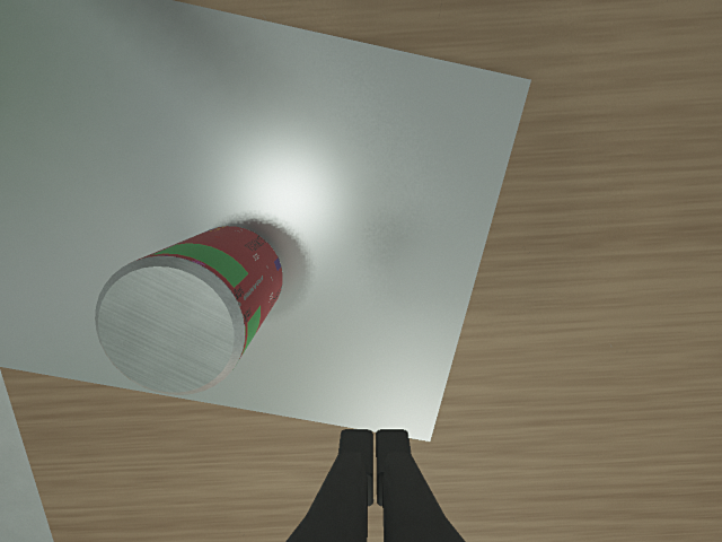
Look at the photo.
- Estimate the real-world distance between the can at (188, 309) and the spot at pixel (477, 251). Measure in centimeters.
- About 20.2 centimeters, straight-line.
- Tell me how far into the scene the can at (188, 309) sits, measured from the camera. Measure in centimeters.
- Somewhere near 19.4 centimeters.
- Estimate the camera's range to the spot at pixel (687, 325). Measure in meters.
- Close to 0.315 meters.
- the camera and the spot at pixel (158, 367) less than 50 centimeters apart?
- Yes.
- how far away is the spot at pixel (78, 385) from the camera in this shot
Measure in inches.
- About 12.9 inches from the camera.
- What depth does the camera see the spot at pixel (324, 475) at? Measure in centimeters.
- Close to 34.9 centimeters.
